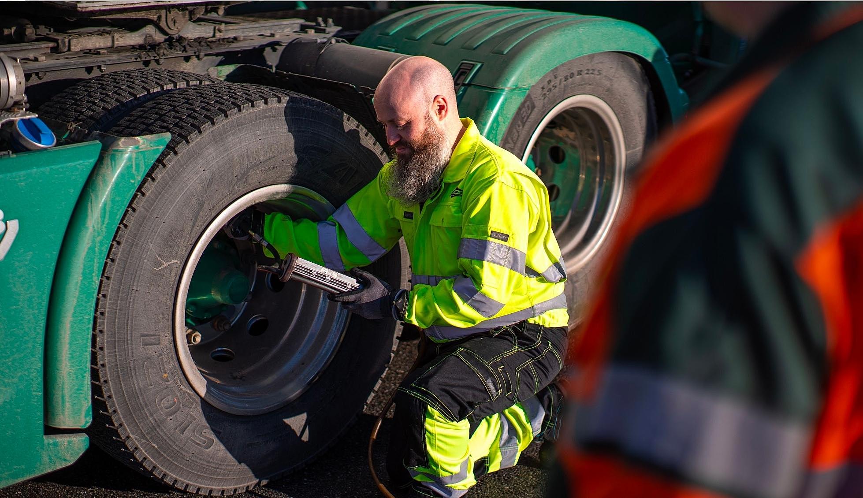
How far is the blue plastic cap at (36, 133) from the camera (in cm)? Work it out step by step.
Edge pixels: (12, 133), (53, 133)
True span ≈ 11.4 cm
Apparent span = 53 − 12 = 41 px
Focal length ≈ 780 px
Distance from the camera = focal length × true span ÷ apparent span = 780 × 11.4 ÷ 41 = 216.9 cm
